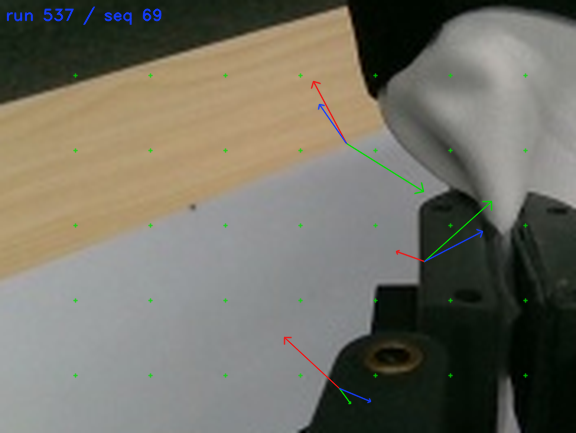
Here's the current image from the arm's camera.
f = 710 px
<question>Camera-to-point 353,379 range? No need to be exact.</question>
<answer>Close to 69 millimetres.</answer>
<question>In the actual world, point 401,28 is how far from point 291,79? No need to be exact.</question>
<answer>The distance is about 230 millimetres.</answer>
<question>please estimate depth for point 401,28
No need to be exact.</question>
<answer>The camera is 114 millimetres from point 401,28.</answer>
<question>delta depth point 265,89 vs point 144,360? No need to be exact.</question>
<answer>Something like 104 millimetres.</answer>
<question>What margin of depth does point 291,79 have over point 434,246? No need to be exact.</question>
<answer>My estimate is 248 millimetres.</answer>
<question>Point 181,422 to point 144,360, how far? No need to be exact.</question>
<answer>Approximately 24 millimetres.</answer>
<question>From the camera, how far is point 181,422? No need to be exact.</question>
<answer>Maybe 220 millimetres.</answer>
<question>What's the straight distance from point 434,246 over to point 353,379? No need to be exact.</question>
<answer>Looks like 30 millimetres.</answer>
